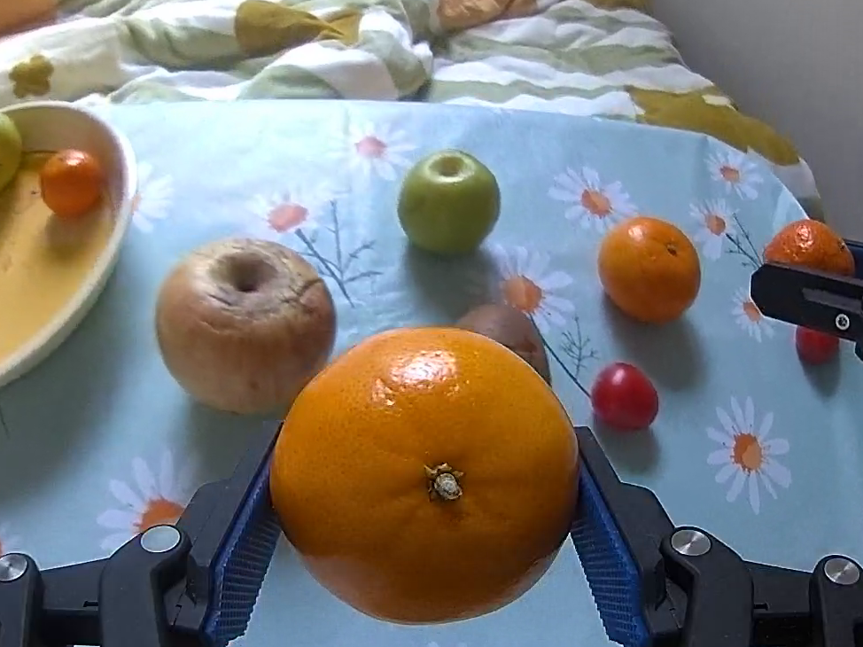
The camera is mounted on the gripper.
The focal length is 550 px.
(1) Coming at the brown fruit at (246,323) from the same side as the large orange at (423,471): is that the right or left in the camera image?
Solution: right
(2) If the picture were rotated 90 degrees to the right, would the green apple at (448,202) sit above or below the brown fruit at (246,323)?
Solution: below
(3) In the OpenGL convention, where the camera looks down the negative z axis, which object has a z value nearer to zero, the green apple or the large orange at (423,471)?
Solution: the large orange
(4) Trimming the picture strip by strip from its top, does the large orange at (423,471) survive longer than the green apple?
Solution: yes
